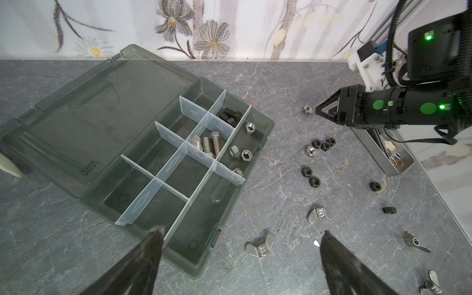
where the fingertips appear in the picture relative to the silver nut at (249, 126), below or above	below
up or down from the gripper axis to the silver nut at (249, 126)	down
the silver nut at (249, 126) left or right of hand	right
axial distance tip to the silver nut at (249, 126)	31.0 cm
